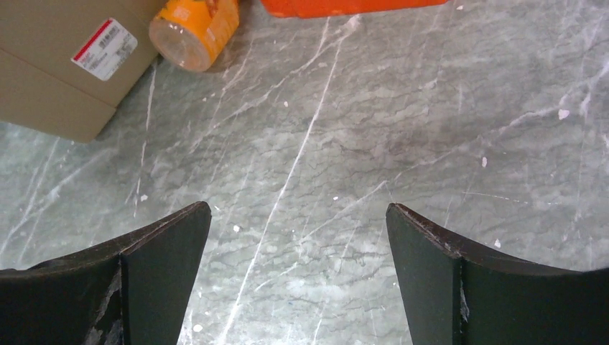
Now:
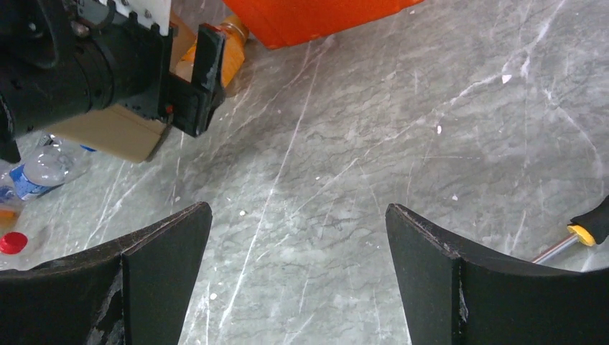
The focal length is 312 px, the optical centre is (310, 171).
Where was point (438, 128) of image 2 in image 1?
[483, 160]
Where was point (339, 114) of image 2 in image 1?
[364, 122]
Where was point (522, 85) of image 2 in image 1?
[580, 125]
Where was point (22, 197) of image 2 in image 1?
out of view
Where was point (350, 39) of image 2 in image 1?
[381, 26]
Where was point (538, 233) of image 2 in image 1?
hidden
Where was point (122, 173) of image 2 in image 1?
[58, 151]
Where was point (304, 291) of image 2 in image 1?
[317, 333]
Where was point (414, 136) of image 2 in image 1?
[455, 164]
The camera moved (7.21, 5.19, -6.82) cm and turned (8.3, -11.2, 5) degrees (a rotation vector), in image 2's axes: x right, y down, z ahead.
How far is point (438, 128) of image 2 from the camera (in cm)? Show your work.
Same point in image 1: (483, 160)
Lens distortion: small
Without the rotation = (483, 160) rotated by (-8.3, 11.2, -5) degrees = (574, 187)
Shift in x = 574 − 438 = 136 px
Pixels from centre = 574 − 310 = 264 px
Depth = (focal length × move right − pixels from centre × move ahead) ÷ shift = (312 × 7.21 − 264 × (-6.82)) ÷ 136 = (2249.52 − (-1800.48)) ÷ 136 = 4050 ÷ 136 = 29.8 cm
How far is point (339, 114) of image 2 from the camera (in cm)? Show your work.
Same point in image 1: (364, 122)
Lens distortion: small
Without the rotation = (364, 122) rotated by (-8.3, 11.2, -5) degrees = (426, 159)
Shift in x = 426 − 339 = 87 px
Pixels from centre = 426 − 310 = 116 px
Depth = (focal length × move right − pixels from centre × move ahead) ÷ shift = (312 × 7.21 − 116 × (-6.82)) ÷ 87 = (2249.52 − (-791.12)) ÷ 87 = 3040.64 ÷ 87 = 34.9 cm
